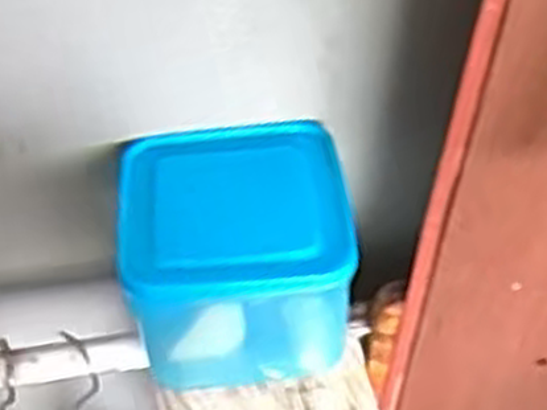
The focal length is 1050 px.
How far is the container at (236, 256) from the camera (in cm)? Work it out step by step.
Edges: (238, 126), (236, 388)
Physical size ~ 15.5 cm
Size in the image = sqrt((238 - 236)**2 + (388 - 126)**2) = 262 px
Depth = focal length * physical size / size in the image = 1050 * 15.5 / 262 = 62.1 cm
